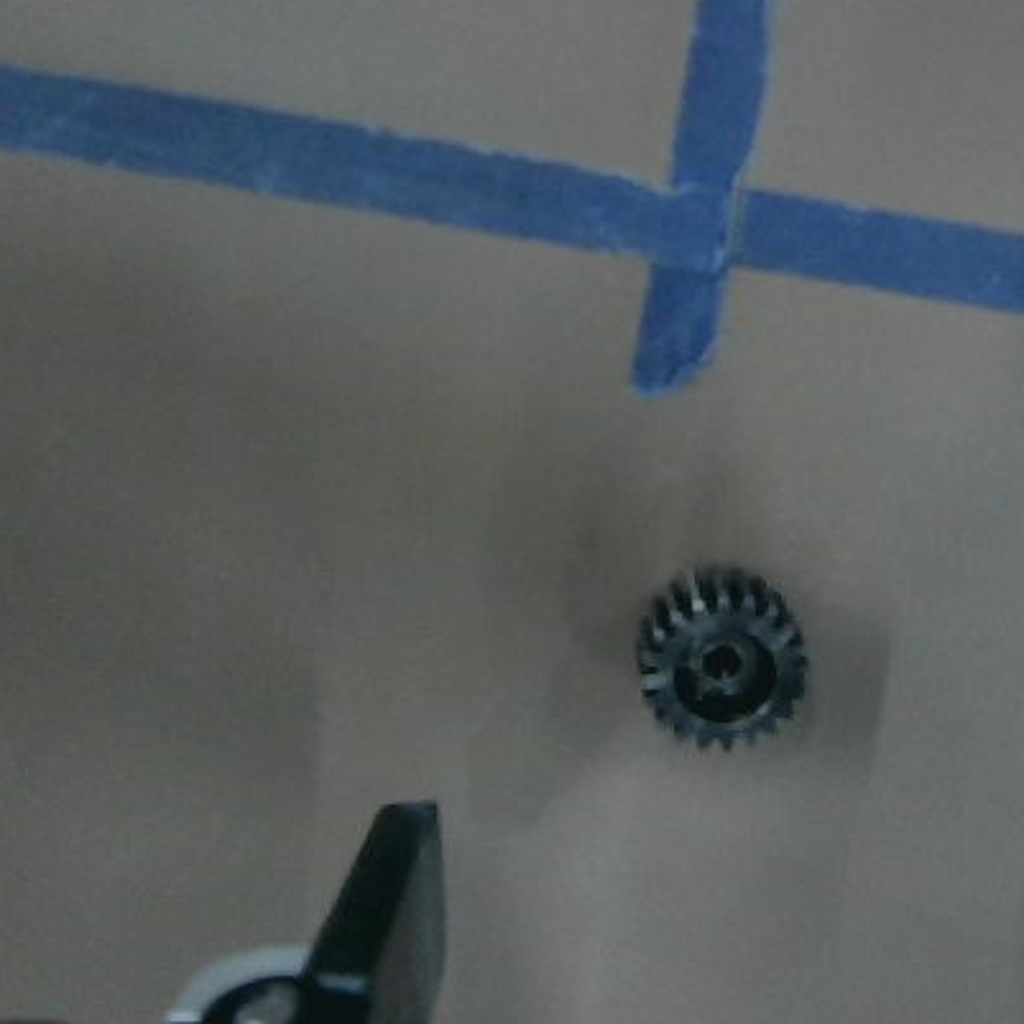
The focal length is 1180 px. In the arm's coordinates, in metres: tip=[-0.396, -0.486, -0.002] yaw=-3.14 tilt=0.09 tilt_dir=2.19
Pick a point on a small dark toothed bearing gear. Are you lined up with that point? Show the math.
Small dark toothed bearing gear: pixel (723, 647)
Spot straight below the gripper: (733, 814)
Gap right in the picture ≈ -0.002 m
Gap up in the picture ≈ 0.028 m
Picture right, in the arm's axes = (cos(yaw), sin(yaw)) = (cos(-3.14), sin(-3.14)) = (-1.000, -0.002)
Picture up, in the arm's axes = (-sin(yaw), cos(yaw)) = (0.002, -1.000)
Move = gap right × picture right + gap up × picture up = -0.002 × (-1.000, -0.002) + 0.028 × (0.002, -1.000) = (0.002, -0.028) m
Goal = tip + move = (-0.396, -0.486) + (0.002, -0.028) = (-0.394, -0.514) m
Distance to move = √(0.002² + (-0.028)²) = 0.028 m
Lined up (within 0.02 m)? 0.028 ≥ 0.02, so no
